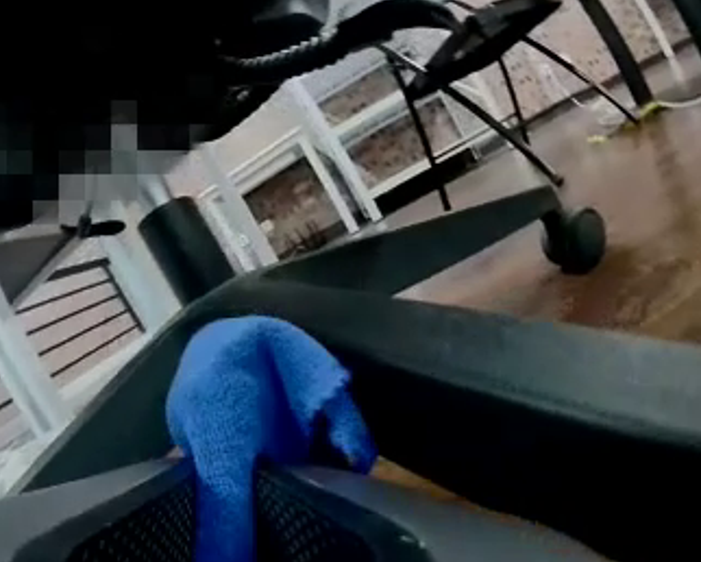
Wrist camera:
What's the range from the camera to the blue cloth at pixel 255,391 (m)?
0.098
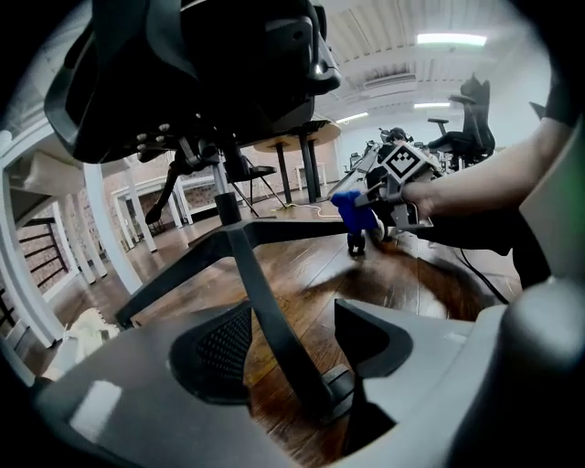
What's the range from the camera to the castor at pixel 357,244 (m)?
0.398
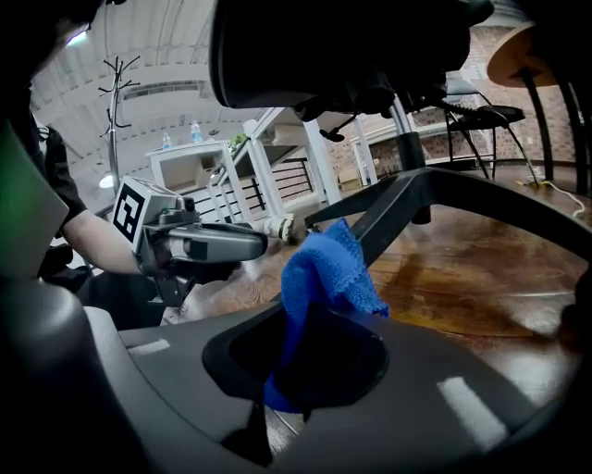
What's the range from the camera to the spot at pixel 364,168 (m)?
2.130
